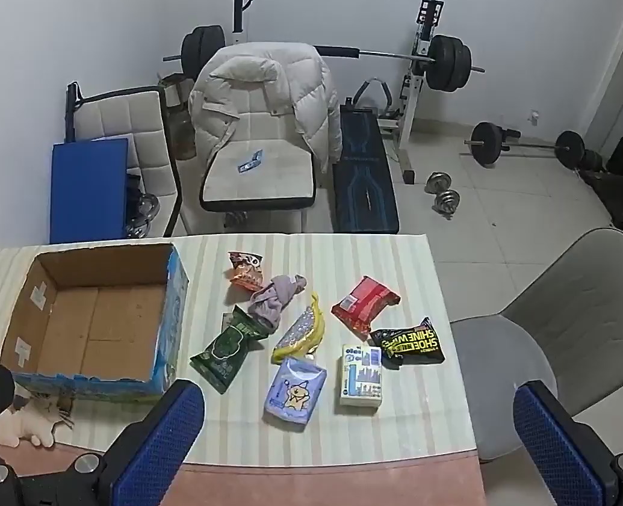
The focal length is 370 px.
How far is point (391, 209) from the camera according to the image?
5.671 ft

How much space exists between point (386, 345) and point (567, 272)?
0.584m

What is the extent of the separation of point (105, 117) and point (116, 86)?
1.393ft

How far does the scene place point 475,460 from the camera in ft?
1.583

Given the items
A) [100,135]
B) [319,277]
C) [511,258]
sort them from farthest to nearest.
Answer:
[511,258]
[100,135]
[319,277]

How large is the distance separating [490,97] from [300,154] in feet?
5.219

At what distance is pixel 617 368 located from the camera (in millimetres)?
608

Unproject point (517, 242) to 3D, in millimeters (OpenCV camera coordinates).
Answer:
(1103, -71, 1772)

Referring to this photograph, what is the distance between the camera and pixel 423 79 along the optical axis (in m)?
1.853

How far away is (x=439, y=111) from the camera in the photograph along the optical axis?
7.534ft

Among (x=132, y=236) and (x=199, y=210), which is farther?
(x=199, y=210)

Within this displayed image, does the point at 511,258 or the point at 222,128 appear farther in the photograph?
the point at 511,258

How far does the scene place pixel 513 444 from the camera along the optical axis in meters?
0.733

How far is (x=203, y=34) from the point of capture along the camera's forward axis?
5.201 ft

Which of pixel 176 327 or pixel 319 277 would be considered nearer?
pixel 176 327

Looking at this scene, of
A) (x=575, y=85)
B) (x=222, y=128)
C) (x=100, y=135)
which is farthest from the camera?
(x=575, y=85)

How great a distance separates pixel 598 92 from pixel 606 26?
0.564 m

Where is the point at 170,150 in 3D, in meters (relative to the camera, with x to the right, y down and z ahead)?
(-0.516, -0.370, 1.235)

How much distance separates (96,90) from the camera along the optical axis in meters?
1.253

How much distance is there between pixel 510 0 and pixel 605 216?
5.282ft

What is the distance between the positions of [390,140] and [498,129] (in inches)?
27.81

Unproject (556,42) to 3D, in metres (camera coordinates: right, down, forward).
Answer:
(1.557, -1.457, 1.758)

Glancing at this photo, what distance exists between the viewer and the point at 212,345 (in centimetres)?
60.3
